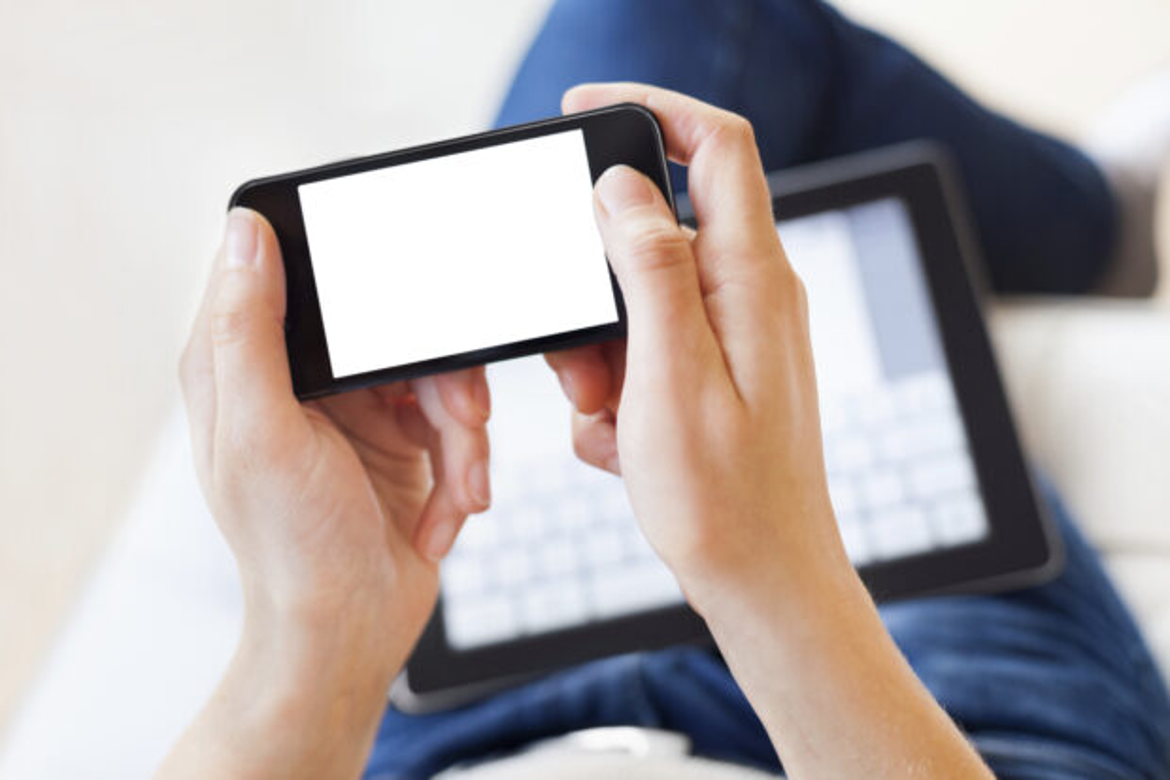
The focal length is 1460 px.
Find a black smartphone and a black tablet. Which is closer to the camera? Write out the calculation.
Black smartphone: pixel (453, 248), depth ≈ 40.2 cm
Black tablet: pixel (874, 450), depth ≈ 53.6 cm
Compare the depths: 40.2 < 53.6
Closer to the camera: black smartphone
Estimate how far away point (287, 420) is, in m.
0.388
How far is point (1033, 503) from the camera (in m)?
0.524
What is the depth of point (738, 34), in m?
0.560
